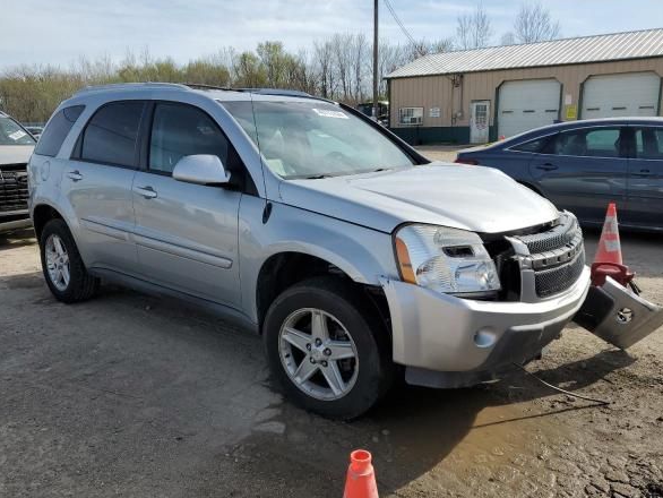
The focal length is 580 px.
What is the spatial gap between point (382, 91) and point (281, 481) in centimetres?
5929

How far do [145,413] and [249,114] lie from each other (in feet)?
6.52

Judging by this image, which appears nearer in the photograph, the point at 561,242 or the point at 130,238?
the point at 561,242

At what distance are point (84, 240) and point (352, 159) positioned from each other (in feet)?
8.01

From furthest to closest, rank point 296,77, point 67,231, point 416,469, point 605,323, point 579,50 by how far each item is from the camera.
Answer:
point 296,77 > point 579,50 > point 67,231 > point 605,323 > point 416,469

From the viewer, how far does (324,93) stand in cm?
6461

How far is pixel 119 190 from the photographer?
4370 millimetres

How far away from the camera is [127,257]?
4448 millimetres

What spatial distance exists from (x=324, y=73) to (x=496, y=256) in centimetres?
6495

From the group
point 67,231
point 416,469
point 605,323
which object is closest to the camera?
point 416,469

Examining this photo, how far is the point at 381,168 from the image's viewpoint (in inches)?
161

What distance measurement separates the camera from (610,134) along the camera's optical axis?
7.50 metres

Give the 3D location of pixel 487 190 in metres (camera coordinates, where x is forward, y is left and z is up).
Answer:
(3.46, -0.92, 0.35)

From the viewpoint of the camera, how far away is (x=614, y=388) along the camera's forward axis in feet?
11.8

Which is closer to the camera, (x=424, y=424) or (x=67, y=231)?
(x=424, y=424)

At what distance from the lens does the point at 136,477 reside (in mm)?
2752

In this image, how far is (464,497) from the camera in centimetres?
260

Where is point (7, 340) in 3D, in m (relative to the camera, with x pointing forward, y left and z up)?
(4.53, 2.54, -0.71)

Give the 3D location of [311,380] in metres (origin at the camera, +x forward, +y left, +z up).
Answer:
(3.33, 0.11, -0.75)

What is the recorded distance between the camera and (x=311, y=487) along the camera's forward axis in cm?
267

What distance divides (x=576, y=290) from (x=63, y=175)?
413cm

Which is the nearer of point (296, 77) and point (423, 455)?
point (423, 455)

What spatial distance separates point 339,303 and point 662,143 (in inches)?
237
